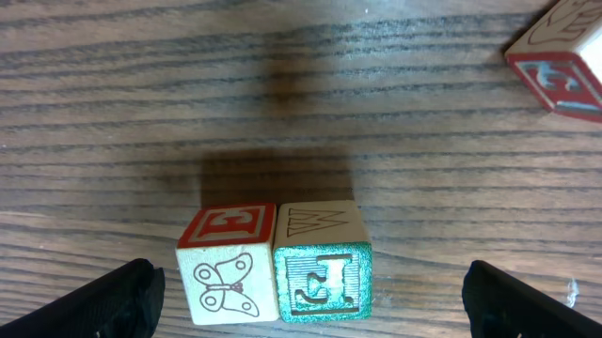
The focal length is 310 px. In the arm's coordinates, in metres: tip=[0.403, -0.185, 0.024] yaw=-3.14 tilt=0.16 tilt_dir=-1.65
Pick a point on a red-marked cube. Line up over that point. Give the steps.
Red-marked cube: pixel (555, 56)
Spot straight below the gripper: (299, 277)
Gap right in the picture: about 0.068 m
Gap up in the picture: about 0.066 m
Picture right, in the arm's axes = (cos(yaw), sin(yaw)) = (cos(-3.14), sin(-3.14)) = (-1.000, -0.002)
Picture up, in the arm's axes = (-sin(yaw), cos(yaw)) = (0.002, -1.000)
Move = gap right * picture right + gap up * picture up = 0.068 * (-1.000, -0.002) + 0.066 * (0.002, -1.000) = (-0.068, -0.066) m
New position = tip + move = (0.403, -0.185) + (-0.068, -0.066) = (0.335, -0.251) m
Distance to move = sqrt((-0.068)^2 + (-0.066)^2) = 0.095 m
Already lined up (within 0.02 m)? 0.095 >= 0.02, so no
